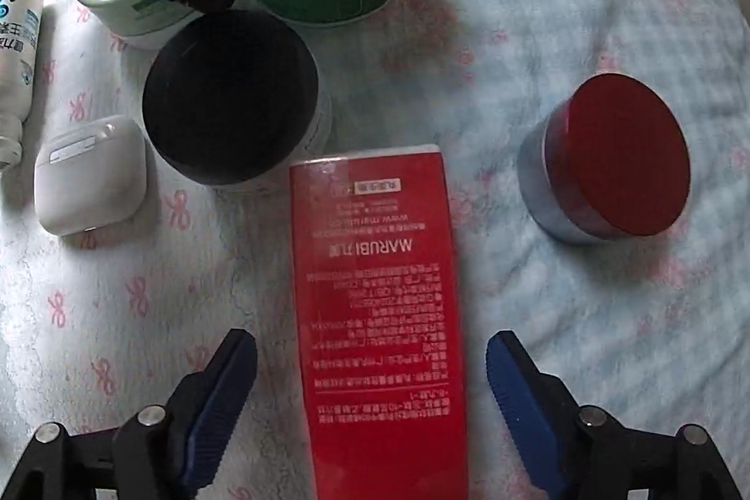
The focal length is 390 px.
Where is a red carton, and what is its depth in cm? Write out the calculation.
Location: (377, 310)
Edge pixels: (297, 347), (460, 333)
Span in pixels = √((460 - 297)² + (347 - 333)²) = 164 px
True span ≈ 4.0 cm
Depth = focal length · true span / span in pixels = 390 · 4.0 / 164 = 9.5 cm
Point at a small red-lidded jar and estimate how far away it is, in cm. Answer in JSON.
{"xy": [614, 160], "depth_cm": 9.7}
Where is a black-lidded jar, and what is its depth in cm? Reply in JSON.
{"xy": [230, 94], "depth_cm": 9.4}
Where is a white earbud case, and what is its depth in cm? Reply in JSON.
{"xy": [88, 173], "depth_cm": 12.0}
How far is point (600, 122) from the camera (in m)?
0.098
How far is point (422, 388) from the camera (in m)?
0.090
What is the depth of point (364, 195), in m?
0.096
